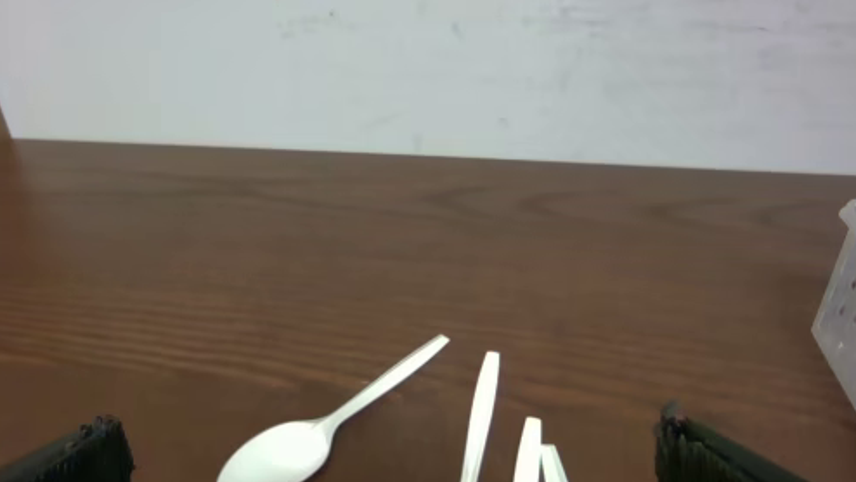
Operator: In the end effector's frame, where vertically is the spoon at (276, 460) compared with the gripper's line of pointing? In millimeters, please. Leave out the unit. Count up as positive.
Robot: -141
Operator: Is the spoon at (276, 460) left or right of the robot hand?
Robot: left
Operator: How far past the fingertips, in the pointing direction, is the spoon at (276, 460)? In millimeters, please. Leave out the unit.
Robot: 131
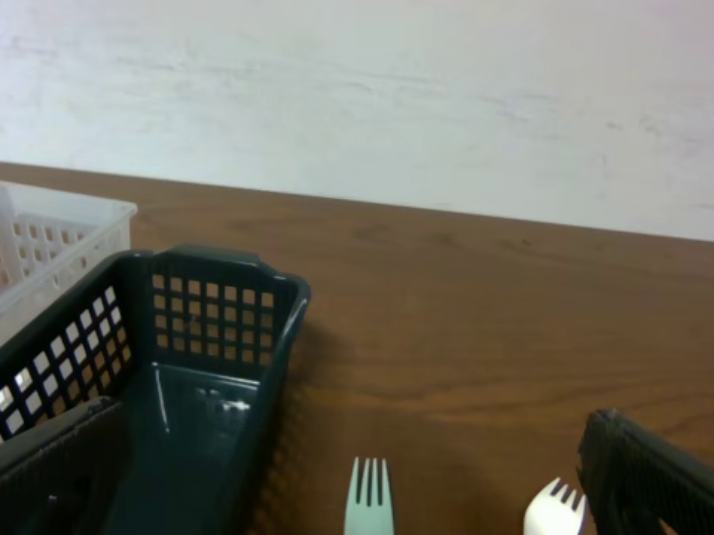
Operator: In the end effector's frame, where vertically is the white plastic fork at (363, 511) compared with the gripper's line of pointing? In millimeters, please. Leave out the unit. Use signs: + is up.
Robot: -154
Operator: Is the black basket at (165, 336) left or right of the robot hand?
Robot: left
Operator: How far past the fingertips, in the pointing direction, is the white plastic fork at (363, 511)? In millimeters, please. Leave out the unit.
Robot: 106
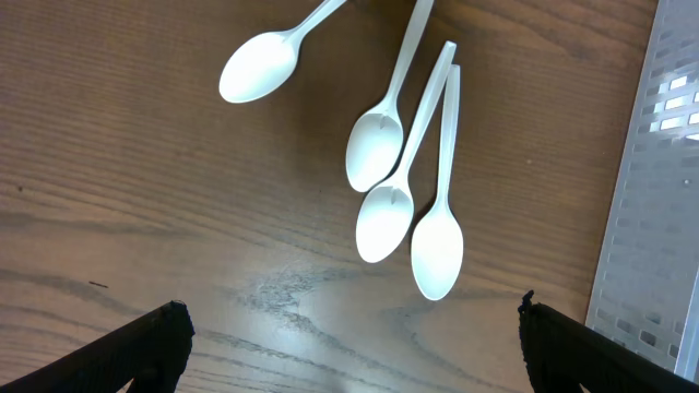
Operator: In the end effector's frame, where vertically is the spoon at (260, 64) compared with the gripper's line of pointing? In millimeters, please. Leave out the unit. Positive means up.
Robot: 47
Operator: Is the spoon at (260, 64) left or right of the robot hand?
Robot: left
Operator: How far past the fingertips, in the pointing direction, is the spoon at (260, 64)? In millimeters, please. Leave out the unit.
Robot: 186
